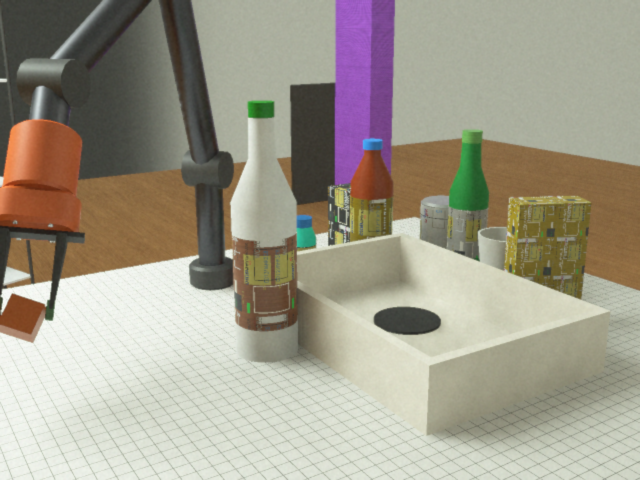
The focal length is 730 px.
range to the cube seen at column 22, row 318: 71.2 cm
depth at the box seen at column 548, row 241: 92.9 cm
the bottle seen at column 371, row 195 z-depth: 111.1 cm
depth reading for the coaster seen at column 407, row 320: 96.9 cm
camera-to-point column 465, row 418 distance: 73.3 cm
